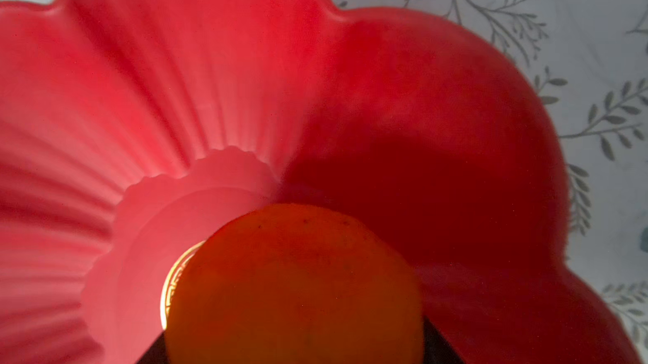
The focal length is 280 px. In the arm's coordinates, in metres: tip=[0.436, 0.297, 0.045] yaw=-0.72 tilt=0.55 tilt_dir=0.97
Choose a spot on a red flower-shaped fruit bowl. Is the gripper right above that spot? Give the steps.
Red flower-shaped fruit bowl: pixel (160, 103)
Spot straight below the gripper: (304, 279)
Error right in the picture ≈ -0.058 m
Error up in the picture ≈ 0.070 m
Picture right, in the arm's axes = (cos(yaw), sin(yaw)) = (cos(-0.72), sin(-0.72)) = (0.752, -0.659)
Picture up, in the arm's axes = (-sin(yaw), cos(yaw)) = (0.659, 0.752)
Move = error right * picture right + error up * picture up = -0.058 * (0.752, -0.659) + 0.070 * (0.659, 0.752) = (0.003, 0.091) m
Target = tip + move = (0.436, 0.297) + (0.003, 0.091) = (0.439, 0.388) m
Distance to move = sqrt(0.003^2 + 0.091^2) = 0.091 m
Lined up (within 0.02 m)? 0.091 >= 0.02, so no
